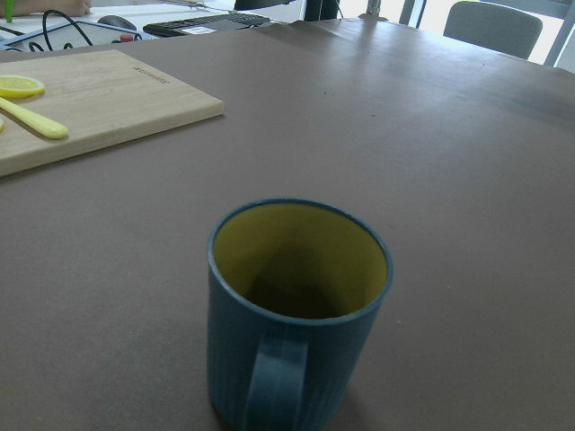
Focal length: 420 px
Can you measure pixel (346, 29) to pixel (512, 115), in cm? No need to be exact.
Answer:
Approximately 57 cm
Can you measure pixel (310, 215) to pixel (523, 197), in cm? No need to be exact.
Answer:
Approximately 35 cm
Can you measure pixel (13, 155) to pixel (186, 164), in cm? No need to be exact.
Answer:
Approximately 15 cm
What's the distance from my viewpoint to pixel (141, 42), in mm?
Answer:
Approximately 738 mm
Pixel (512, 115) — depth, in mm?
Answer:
Approximately 703 mm
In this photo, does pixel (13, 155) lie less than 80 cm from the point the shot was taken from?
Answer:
Yes
